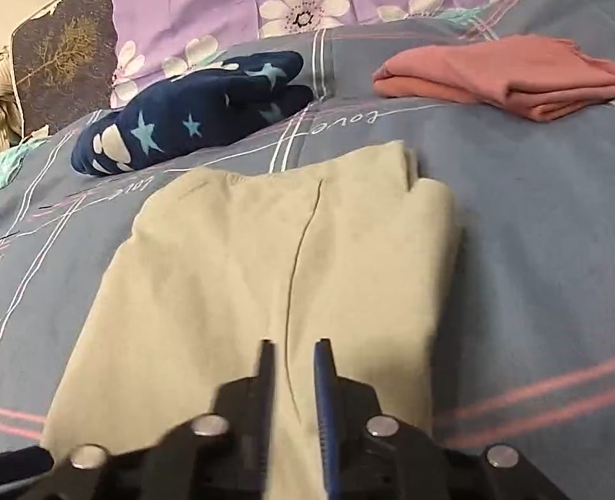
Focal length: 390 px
Input: delta depth the point at [43, 75] vs the point at [306, 40]? Reply in plain English.
Output: That's about 43.7 cm.
Input: Tell me how far into the scene the point at [391, 50] sits, measured from the camera. Reply in plain English.
Output: 57.4 cm, roughly.
Input: distance from camera to the point at [268, 324]? Reply in plain English.
Output: Approximately 20.5 cm.
Input: From this vantage point, how far off is the point at [544, 264]? Reply in plain English.
Output: The depth is 17.7 cm.
Input: depth from camera for the point at [161, 394]
Reply in plain English.
Output: Maybe 19.0 cm.
Input: How far away does the point at [55, 436] sit from the point where this was shot? Reply in plain English.
Output: It's about 18.7 cm away.
